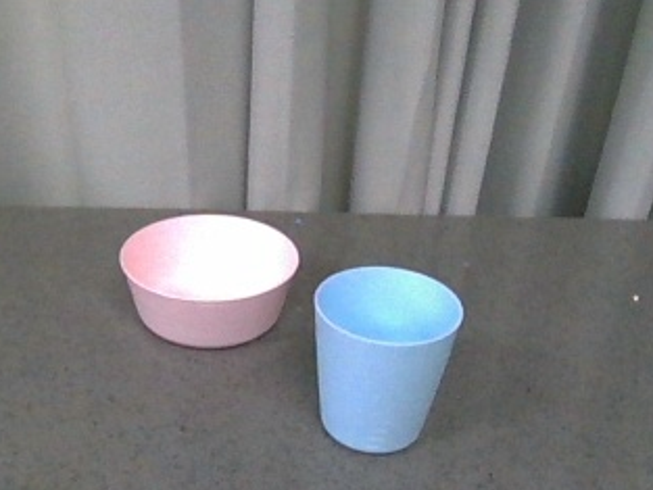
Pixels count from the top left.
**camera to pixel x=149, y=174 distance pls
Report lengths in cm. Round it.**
74cm.

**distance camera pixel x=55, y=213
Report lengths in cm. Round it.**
74cm.

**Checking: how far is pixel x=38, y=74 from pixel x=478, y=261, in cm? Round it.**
40cm.

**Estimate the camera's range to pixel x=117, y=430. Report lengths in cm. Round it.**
47cm.

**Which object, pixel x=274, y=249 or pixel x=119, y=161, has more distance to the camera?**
Pixel x=119, y=161.

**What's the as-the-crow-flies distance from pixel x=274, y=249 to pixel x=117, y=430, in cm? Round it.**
19cm.

